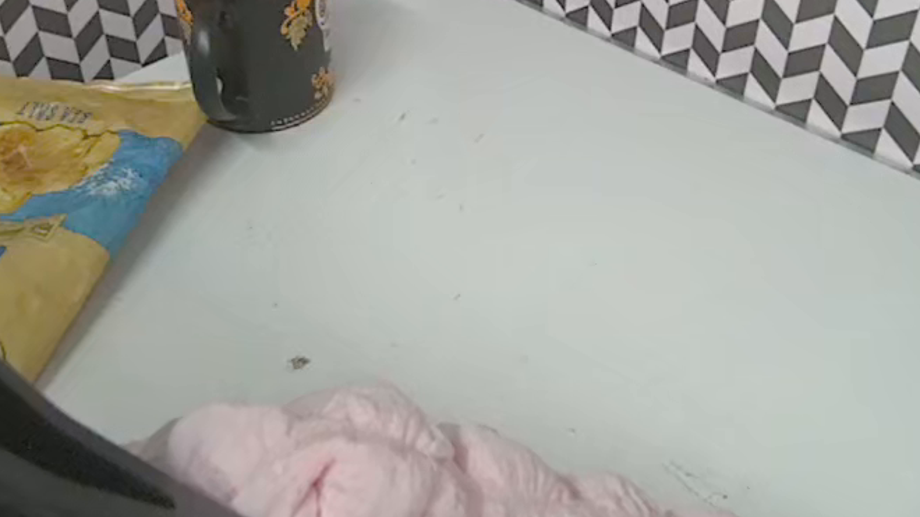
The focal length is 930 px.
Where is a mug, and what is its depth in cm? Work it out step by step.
Location: (275, 6)
Edge pixels: (182, 26), (324, 16)
Size in the image = √((324 - 182)² + (26 - 16)²) = 142 px
True size ≈ 8.9 cm
Distance = focal length · true size / size in the image = 930 · 8.9 / 142 = 58.3 cm
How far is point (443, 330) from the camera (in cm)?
47.9
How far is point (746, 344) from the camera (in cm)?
46.6
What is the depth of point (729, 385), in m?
0.448
